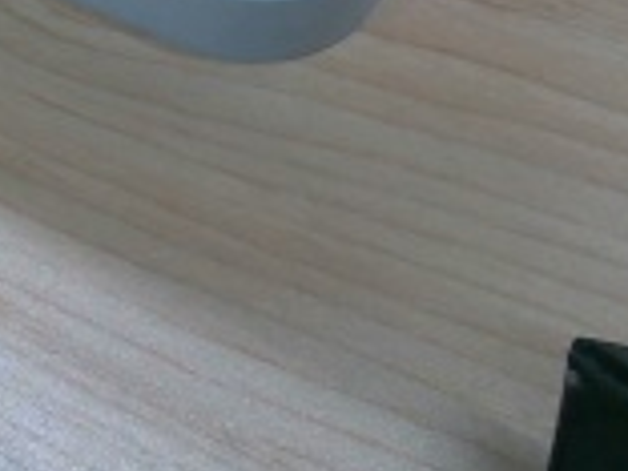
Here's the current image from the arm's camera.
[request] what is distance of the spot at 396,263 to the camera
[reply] 0.122 m.
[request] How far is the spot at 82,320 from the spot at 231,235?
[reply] 0.024 m.
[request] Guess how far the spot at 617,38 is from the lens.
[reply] 0.155 m.
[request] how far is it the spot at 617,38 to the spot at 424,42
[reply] 0.031 m.
